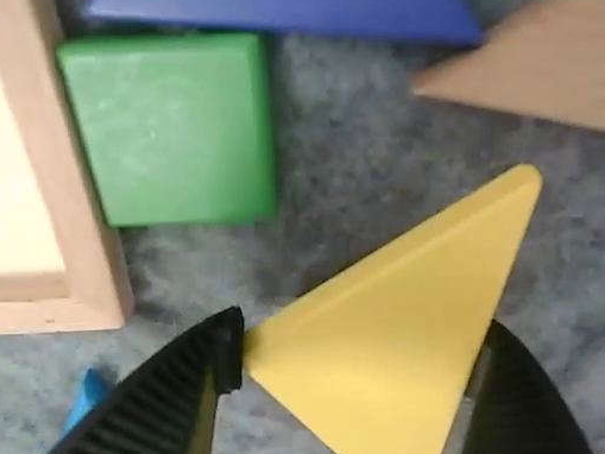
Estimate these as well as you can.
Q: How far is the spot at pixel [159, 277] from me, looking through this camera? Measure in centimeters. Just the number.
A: 12.5
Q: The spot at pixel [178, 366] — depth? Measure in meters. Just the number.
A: 0.101
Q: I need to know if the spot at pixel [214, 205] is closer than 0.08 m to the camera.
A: No.
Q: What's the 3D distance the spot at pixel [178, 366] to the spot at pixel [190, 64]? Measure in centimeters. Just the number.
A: 5.5
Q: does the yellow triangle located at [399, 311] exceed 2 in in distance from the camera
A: Yes.
